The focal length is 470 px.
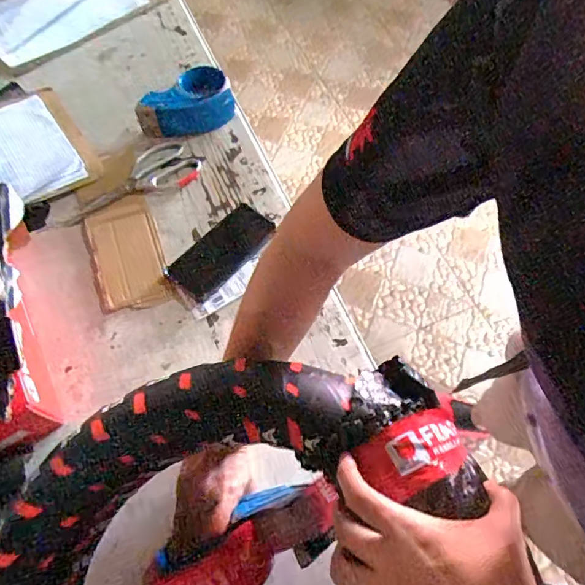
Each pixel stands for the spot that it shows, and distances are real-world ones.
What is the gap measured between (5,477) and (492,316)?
52.55 inches

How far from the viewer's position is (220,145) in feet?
2.62

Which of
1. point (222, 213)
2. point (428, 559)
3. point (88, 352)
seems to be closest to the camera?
point (428, 559)

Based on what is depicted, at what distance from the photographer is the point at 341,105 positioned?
1986mm

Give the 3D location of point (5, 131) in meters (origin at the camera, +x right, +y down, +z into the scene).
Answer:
(-0.479, -0.271, 0.802)

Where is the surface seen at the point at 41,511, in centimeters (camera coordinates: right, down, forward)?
(-19.9, 17.3, 38.3)

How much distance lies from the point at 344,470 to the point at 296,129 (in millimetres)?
1807

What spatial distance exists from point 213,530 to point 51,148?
0.66 meters

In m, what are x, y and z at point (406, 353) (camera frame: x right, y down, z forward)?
(0.348, 0.183, 1.419)

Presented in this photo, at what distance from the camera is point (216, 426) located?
381 millimetres

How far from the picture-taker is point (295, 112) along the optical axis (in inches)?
78.61

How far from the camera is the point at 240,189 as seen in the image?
743 mm

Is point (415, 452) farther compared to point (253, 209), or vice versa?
point (253, 209)

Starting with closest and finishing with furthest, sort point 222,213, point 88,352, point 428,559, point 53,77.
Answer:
point 428,559 → point 88,352 → point 222,213 → point 53,77

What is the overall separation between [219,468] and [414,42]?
2501 mm

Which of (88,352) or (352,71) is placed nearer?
(88,352)

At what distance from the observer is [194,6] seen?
2191 millimetres

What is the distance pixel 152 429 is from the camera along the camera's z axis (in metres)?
0.39

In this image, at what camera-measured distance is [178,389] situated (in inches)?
15.27

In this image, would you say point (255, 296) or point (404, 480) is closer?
point (404, 480)

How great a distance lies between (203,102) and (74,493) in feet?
2.04

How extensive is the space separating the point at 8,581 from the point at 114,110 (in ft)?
2.36

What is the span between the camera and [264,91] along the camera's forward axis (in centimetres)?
212.7
